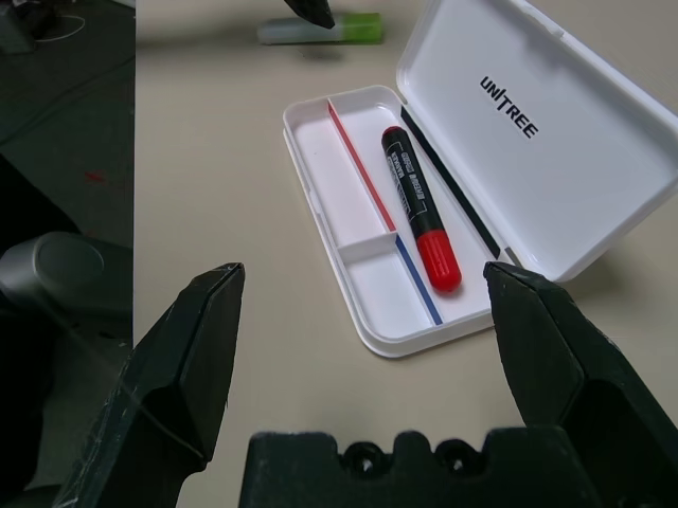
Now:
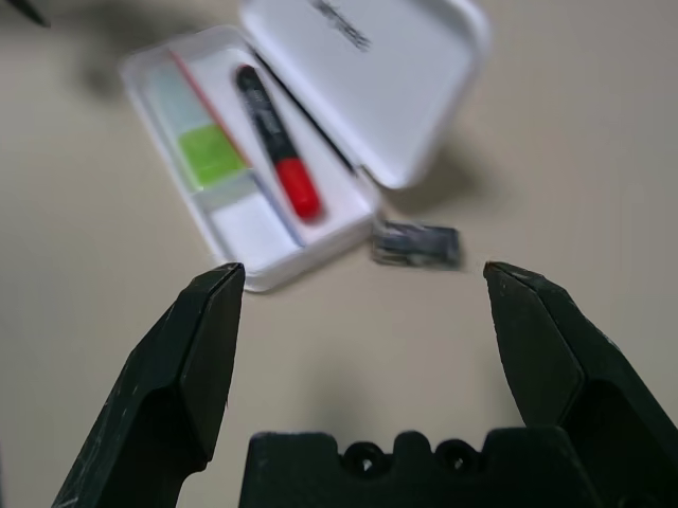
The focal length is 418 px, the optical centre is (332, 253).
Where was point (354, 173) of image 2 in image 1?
[500, 255]
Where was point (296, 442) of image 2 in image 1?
on the gripper
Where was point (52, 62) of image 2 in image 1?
[220, 97]
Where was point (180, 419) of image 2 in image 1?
on the gripper
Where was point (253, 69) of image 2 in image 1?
[405, 132]
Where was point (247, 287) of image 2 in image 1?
[378, 351]
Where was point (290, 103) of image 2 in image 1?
[437, 171]
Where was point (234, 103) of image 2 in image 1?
[381, 161]
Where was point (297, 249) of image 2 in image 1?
[433, 323]
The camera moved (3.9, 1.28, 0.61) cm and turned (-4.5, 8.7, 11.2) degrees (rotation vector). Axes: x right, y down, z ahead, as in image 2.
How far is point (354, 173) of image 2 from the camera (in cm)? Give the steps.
Match in image 1: (500, 255)
Lens distortion: small
Corrected for the turn = (500, 255) rotated by (4.5, -8.7, -11.2) degrees = (425, 198)
Shift in x = 425 - 354 = 71 px
Pixels from centre = 425 - 332 = 93 px
Depth = (focal length * move right - pixels from centre * move ahead) / shift = (418 * 3.9 - 93 * 0.61) / 71 = (1630.2 - 56.73) / 71 = 1573.47 / 71 = 22.2 cm
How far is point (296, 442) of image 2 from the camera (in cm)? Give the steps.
Match in image 1: it moves with the camera, so can't triangulate
Estimated depth ~ 6.1 cm
